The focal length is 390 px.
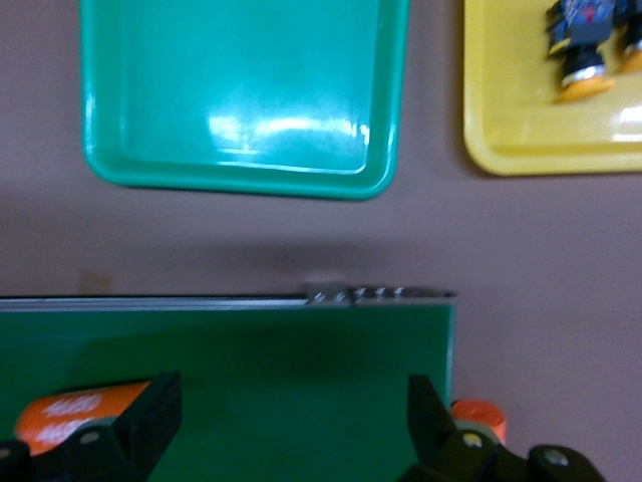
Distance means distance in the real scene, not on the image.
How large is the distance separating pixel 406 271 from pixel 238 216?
15.9 centimetres

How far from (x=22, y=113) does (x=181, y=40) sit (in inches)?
5.84

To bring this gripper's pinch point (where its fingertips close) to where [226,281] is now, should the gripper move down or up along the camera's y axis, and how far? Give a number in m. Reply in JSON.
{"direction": "up", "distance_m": 0.025}

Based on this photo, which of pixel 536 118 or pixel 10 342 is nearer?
pixel 10 342

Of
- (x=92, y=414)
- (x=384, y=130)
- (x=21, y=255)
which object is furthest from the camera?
(x=21, y=255)

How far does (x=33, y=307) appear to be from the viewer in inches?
11.09

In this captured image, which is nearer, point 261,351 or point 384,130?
point 261,351

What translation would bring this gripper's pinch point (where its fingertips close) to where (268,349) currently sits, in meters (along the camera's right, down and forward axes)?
(-0.030, 0.019, 0.123)

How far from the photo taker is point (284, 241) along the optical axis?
34.6cm

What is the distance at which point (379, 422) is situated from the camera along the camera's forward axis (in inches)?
11.74

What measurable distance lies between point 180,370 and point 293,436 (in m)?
0.100

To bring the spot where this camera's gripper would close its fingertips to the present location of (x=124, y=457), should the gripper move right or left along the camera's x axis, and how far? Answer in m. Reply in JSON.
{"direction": "left", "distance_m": 0.042}

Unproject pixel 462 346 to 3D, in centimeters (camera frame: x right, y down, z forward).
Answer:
(13.1, 9.8, 36.4)

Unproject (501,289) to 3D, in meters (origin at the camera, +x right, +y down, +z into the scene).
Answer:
(0.164, 0.044, 0.358)

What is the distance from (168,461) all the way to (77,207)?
0.224 metres

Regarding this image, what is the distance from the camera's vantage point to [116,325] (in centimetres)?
28.0

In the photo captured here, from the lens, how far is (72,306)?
0.935 feet

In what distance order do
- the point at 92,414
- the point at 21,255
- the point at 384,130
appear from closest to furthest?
the point at 92,414 < the point at 384,130 < the point at 21,255

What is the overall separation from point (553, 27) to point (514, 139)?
93 mm

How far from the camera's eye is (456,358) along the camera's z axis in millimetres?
366

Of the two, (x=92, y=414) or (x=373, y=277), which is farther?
(x=373, y=277)

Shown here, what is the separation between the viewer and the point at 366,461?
302 millimetres

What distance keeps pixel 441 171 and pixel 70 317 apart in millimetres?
317

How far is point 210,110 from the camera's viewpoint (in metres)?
0.329

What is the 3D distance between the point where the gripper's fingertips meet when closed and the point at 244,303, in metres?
0.138

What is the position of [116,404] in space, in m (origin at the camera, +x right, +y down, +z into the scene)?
(-0.147, 0.115, 0.273)

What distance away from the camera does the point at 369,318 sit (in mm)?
287
